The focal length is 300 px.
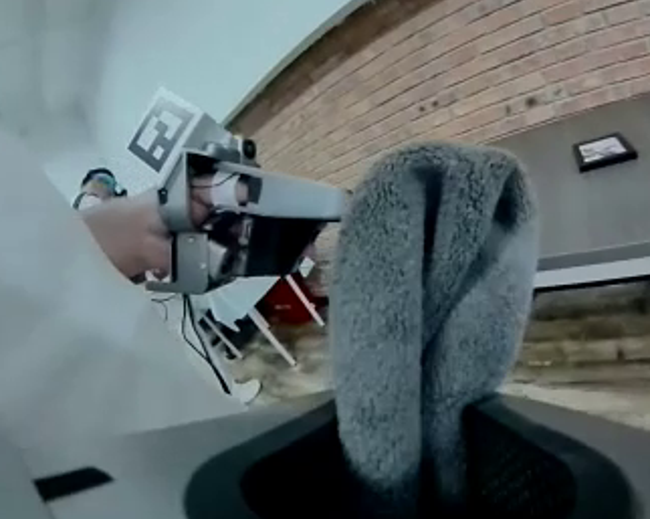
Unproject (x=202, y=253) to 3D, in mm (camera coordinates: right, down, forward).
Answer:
(-99, -4, 254)

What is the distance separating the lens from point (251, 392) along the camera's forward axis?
2.047 m

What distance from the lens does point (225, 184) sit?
0.776 feet

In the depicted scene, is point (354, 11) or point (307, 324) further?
point (307, 324)

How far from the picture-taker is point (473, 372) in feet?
0.271

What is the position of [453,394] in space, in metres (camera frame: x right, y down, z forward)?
(0.037, 0.043, 0.085)

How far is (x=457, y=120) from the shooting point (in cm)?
102.4

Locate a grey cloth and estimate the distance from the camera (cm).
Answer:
(428, 271), 8.4 cm

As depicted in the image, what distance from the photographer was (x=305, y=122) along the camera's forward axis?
1515 millimetres

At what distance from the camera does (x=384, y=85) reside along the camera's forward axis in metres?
1.138

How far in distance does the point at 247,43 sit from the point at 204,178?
146.7 cm

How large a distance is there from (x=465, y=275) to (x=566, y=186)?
52.8 cm

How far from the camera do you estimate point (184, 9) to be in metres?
1.451

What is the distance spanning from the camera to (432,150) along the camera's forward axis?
0.261 ft

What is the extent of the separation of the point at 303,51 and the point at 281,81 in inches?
8.63

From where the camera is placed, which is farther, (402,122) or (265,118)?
(265,118)

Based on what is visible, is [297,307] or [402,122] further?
[297,307]

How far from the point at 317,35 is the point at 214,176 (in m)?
1.222
